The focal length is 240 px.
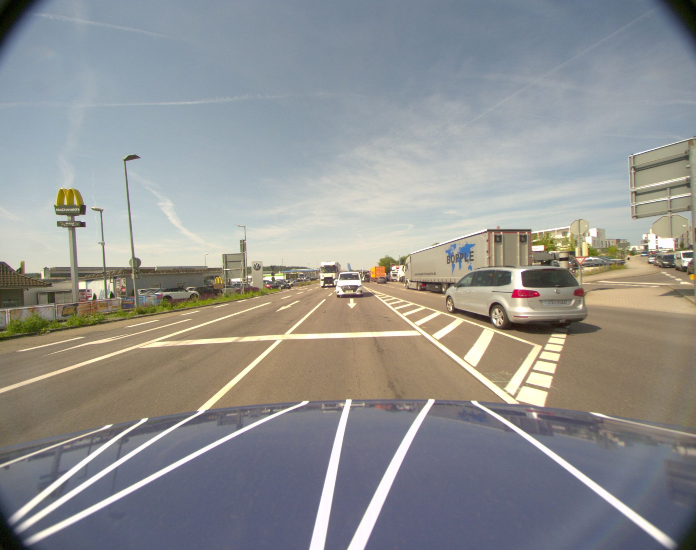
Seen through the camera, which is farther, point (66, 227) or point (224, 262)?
point (66, 227)

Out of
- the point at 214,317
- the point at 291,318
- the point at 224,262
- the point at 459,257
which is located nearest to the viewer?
the point at 291,318

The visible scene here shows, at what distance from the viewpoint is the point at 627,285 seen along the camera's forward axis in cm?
1744

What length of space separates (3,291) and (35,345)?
16.6 meters

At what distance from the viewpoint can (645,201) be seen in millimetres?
10203

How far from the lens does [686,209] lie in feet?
30.6

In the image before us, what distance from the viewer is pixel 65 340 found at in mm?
8579

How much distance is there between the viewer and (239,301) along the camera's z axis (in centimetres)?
1992

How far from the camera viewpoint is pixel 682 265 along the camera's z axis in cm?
2255

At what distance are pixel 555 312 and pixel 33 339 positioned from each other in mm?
16855

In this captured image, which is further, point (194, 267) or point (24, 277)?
point (194, 267)

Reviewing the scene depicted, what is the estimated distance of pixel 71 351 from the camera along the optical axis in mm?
6926

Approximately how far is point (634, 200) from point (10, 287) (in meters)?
35.2

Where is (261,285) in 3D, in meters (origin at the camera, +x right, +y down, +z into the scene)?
(-11.09, 0.94, 30.67)

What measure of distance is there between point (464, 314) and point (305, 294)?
17641 millimetres

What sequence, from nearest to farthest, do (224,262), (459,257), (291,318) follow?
1. (291,318)
2. (459,257)
3. (224,262)

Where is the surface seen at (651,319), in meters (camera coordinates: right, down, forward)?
(10.22, 1.40, 8.26)

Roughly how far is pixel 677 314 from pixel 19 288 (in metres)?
34.6

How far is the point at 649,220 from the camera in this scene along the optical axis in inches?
399

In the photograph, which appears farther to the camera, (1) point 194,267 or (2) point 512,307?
(1) point 194,267

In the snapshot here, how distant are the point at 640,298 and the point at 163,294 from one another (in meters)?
36.4

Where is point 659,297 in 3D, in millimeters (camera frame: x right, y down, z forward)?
(15075, 986, 11880)

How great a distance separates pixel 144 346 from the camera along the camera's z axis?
6.88m
